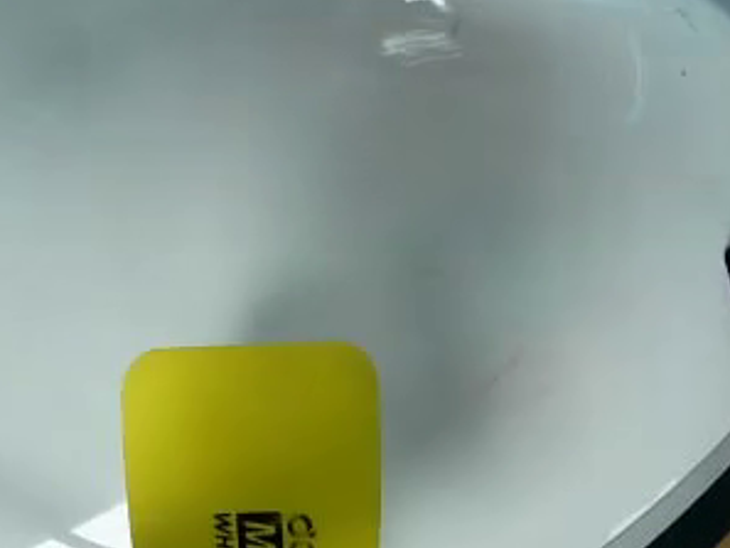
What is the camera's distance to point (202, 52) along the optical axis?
21.5 cm

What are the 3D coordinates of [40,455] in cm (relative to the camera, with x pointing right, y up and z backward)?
(-12.1, -6.5, -15.7)

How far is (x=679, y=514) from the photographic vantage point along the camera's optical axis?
21.8 cm

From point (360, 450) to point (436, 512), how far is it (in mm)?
119

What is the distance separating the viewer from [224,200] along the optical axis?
7.82 inches

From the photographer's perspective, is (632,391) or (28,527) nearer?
(28,527)

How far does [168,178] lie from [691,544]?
1.058 ft

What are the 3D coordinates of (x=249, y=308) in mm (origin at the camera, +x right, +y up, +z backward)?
(-43, -13, -190)

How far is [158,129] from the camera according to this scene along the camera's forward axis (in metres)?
0.20

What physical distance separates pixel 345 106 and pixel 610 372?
16.8cm

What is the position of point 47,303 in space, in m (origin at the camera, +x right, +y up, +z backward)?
(-0.120, -0.007, -0.172)

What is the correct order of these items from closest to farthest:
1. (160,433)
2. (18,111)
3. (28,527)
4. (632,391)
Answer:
(160,433) < (28,527) < (18,111) < (632,391)

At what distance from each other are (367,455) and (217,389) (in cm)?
3.0

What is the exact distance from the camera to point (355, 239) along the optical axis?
0.678ft

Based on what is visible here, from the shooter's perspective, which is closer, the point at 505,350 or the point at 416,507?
the point at 416,507

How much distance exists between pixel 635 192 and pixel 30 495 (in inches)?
12.54

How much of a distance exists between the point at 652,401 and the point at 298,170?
0.652 ft

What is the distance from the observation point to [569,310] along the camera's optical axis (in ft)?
0.73

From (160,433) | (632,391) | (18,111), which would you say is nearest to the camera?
(160,433)

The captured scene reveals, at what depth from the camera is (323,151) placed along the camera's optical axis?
0.701 ft

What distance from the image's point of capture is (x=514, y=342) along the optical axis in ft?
0.70

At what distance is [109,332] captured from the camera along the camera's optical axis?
17.6 cm

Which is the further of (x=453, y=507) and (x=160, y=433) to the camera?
(x=453, y=507)
